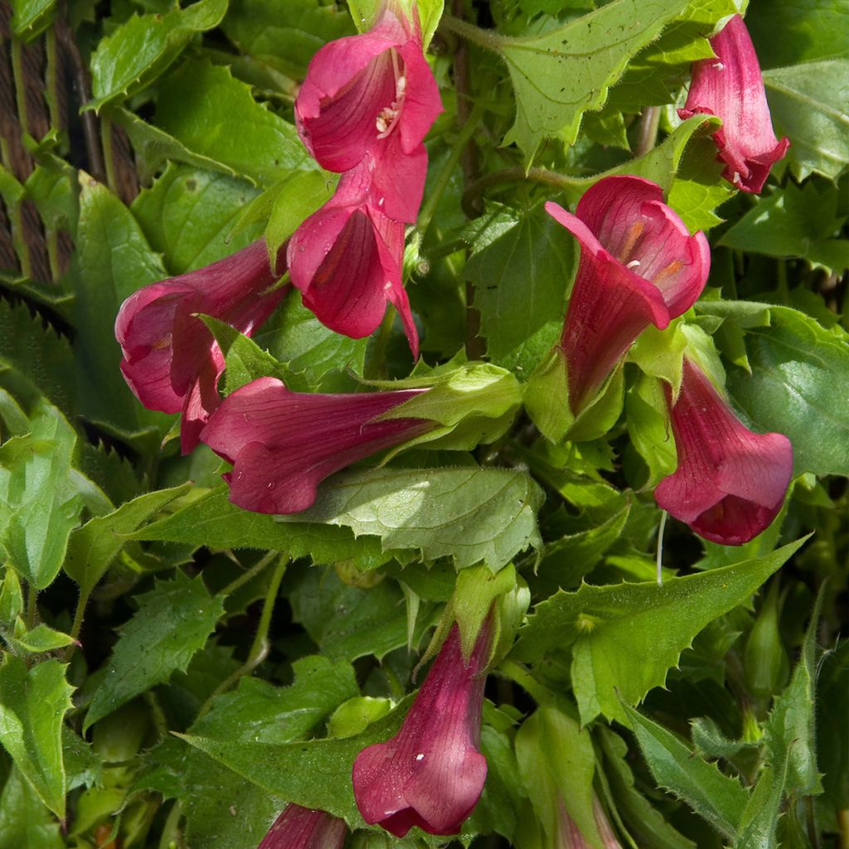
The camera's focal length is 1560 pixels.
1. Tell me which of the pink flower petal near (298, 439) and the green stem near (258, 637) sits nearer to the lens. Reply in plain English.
The pink flower petal is the nearer one.
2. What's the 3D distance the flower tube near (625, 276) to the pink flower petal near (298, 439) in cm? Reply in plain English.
Just about 7.7 centimeters.
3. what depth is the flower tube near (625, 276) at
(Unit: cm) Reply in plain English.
The camera is 30.3 centimeters from the flower tube near (625, 276).
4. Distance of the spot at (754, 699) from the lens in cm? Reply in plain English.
That's 40.3 centimeters.
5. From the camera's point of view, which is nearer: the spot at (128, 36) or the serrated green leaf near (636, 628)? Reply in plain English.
The serrated green leaf near (636, 628) is in front.
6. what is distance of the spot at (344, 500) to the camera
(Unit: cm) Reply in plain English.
It's roughly 33.6 centimeters from the lens.
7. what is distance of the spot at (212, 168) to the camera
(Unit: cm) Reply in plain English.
The camera is 40.3 centimeters from the spot at (212, 168).
